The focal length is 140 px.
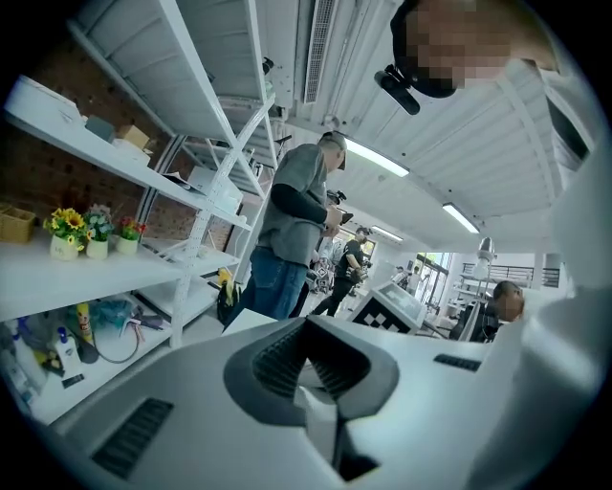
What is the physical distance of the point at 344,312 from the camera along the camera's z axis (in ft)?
10.458

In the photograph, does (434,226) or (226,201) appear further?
(434,226)

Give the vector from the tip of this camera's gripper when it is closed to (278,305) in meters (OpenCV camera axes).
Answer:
(-0.127, 0.205, 0.482)

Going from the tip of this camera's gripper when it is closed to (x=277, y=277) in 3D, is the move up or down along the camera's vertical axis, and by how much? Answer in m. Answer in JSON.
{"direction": "down", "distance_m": 0.079}

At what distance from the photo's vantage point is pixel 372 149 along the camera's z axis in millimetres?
1608

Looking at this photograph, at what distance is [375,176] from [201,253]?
3.134 metres

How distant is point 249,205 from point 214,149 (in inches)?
71.72

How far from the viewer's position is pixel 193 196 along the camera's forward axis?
0.598m

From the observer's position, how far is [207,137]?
2.238 ft

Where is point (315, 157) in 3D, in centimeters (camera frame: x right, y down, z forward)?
(4.2, -42.4, 62.5)

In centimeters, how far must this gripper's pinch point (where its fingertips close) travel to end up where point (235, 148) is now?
104.1

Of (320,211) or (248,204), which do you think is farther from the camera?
(248,204)

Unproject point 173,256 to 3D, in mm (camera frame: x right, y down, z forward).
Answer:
(-874, 72, 753)

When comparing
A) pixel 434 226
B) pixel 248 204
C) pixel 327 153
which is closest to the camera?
pixel 327 153

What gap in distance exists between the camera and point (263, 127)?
102.5cm

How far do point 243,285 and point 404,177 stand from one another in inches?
133.53

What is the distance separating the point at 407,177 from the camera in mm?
2050

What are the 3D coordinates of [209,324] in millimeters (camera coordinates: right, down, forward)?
(-902, 740, 1107)

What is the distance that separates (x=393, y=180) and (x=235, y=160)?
9.330 ft

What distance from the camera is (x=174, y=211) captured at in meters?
1.095

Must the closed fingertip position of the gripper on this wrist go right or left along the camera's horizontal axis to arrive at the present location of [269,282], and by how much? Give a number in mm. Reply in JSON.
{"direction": "left", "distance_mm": 167}

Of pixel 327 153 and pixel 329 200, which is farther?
pixel 329 200

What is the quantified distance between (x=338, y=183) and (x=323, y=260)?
9.417 ft

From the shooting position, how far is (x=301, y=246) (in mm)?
619

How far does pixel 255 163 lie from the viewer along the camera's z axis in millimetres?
1278

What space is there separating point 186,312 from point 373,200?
13.704 ft

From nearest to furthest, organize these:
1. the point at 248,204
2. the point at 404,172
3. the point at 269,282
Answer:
the point at 269,282 → the point at 404,172 → the point at 248,204
